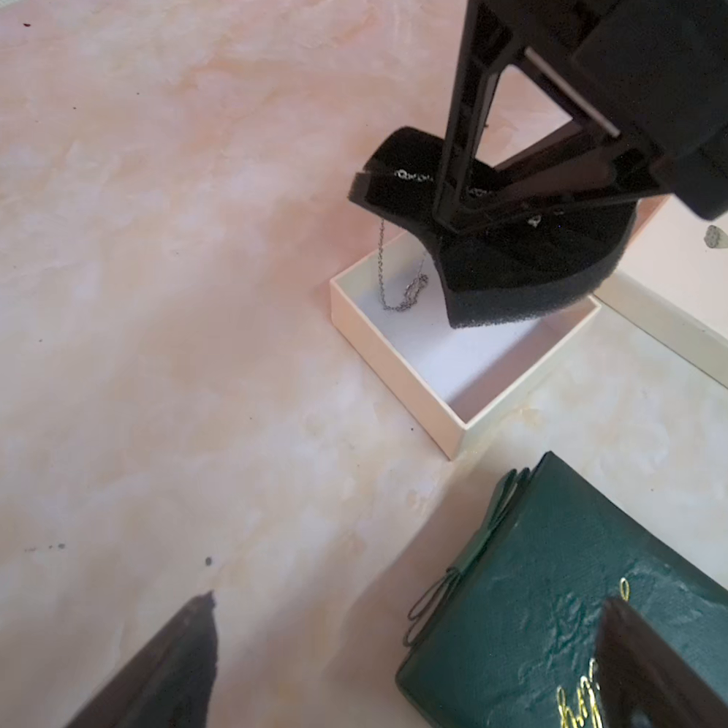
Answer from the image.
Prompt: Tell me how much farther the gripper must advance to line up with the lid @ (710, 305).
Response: Approximately 0.148 metres.

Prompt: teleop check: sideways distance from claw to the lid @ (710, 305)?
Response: Roughly 0.140 metres to the right.

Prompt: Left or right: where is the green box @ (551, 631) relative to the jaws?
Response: For the green box @ (551, 631), it's right.

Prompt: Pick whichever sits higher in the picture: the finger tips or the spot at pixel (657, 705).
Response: In the picture, the finger tips appear higher than the spot at pixel (657, 705).

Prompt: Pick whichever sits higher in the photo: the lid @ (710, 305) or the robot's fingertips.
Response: The lid @ (710, 305) is higher in the photo.

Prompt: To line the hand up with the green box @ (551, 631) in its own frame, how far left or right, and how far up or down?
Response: Move 0.041 metres to the right and 0.049 metres down.

